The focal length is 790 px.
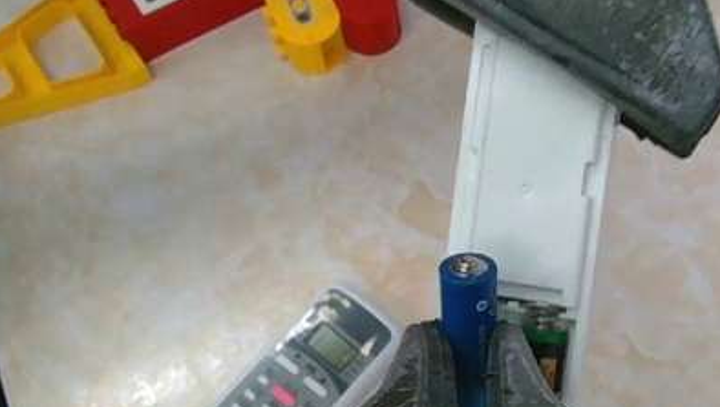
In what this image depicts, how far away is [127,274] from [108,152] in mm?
85

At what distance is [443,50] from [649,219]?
0.576ft

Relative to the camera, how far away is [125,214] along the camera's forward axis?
0.488 m

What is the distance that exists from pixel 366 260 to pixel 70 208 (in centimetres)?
17.8

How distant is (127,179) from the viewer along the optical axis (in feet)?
1.641

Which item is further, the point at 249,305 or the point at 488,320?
the point at 249,305

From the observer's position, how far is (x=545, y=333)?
0.146m

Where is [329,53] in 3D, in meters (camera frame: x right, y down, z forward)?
(-0.017, -0.093, 0.508)

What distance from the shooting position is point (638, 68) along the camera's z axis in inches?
5.16

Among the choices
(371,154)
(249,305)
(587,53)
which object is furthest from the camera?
(371,154)

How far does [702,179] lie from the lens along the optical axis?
451 mm

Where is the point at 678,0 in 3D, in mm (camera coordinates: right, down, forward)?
(54, -35, 129)

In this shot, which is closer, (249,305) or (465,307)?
(465,307)

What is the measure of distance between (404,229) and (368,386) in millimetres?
97

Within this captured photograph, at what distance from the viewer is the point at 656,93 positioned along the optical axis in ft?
0.428

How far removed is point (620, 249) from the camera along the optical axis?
437 mm

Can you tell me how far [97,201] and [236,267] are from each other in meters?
0.097

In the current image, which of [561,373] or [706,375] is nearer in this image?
[561,373]

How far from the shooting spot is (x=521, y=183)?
5.75 inches

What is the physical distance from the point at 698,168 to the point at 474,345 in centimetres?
37.1

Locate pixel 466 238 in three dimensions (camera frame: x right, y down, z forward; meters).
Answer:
(0.021, 0.007, 0.150)

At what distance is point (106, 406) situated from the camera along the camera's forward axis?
433mm

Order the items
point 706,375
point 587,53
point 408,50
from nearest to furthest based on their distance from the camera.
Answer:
point 587,53
point 706,375
point 408,50
